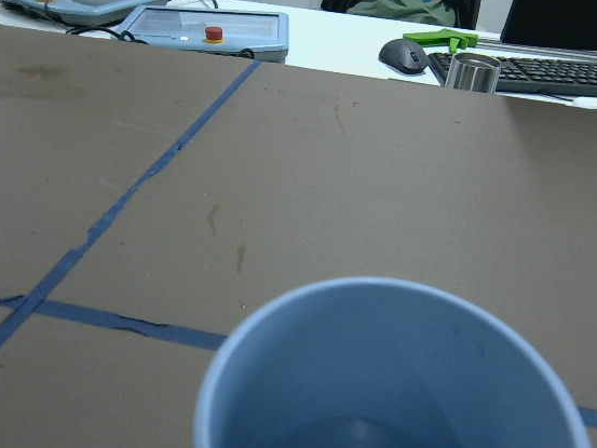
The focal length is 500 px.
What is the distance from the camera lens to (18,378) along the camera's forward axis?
22.4cm

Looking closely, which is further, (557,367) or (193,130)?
(193,130)

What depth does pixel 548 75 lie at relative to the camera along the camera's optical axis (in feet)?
2.77

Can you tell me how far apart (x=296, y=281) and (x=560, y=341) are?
0.476ft

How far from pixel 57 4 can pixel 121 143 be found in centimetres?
72.1

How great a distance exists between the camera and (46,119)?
0.43 m

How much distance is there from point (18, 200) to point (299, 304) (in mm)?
259

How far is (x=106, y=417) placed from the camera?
21.1 centimetres

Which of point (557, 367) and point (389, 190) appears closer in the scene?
point (557, 367)

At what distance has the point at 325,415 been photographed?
189 mm

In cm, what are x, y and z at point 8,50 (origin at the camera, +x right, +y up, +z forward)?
(-31.6, 18.9, 55.8)

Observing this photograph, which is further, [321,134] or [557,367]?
[321,134]

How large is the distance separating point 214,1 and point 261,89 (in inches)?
28.30

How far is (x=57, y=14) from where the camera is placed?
94.1 cm

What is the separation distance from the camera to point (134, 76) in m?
0.52

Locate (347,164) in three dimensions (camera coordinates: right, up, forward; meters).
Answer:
(0.039, 0.047, 0.396)

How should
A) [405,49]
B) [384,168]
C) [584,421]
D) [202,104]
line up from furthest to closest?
[405,49] → [202,104] → [384,168] → [584,421]

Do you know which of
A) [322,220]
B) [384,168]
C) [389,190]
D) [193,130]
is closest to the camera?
[322,220]

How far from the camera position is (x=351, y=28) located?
107.3 centimetres

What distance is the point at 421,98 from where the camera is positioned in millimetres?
516

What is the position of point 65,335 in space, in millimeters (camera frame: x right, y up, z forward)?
(-113, -54, 245)

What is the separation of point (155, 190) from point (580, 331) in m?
0.28

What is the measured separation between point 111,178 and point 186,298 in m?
0.14
